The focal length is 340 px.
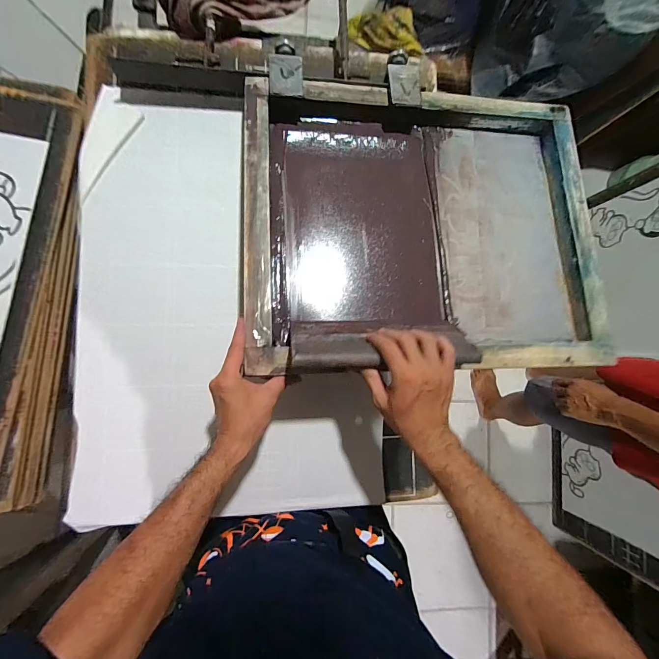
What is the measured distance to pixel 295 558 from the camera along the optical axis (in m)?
0.420

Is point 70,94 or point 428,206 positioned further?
point 70,94

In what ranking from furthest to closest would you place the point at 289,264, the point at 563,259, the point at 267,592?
the point at 563,259
the point at 289,264
the point at 267,592

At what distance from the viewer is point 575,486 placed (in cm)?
131.0

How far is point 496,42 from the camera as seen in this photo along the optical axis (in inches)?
44.01

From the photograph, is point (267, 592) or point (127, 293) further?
point (127, 293)

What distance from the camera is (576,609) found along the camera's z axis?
0.969 ft

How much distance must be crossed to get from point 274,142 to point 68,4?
126.9cm

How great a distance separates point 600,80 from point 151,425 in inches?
66.95

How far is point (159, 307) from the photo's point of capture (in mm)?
552

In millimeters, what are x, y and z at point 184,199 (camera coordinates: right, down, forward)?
(-241, -216, 563)

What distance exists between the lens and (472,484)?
363 mm

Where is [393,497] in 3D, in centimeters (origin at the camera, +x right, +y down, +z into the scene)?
(10.9, 28.9, 58.3)

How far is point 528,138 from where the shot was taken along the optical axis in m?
0.620

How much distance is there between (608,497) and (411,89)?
1444 mm

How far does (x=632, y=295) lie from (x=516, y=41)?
91.8 cm

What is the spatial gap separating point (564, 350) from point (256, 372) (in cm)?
46.9

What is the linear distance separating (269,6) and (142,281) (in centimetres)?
53.9

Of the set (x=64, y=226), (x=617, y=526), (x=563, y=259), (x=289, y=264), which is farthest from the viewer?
(x=617, y=526)

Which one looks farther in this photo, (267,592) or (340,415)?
(340,415)

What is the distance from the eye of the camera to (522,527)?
34.8 cm

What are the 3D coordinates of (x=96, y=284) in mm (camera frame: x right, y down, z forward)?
(-368, -72, 535)

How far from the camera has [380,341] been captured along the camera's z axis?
0.422m
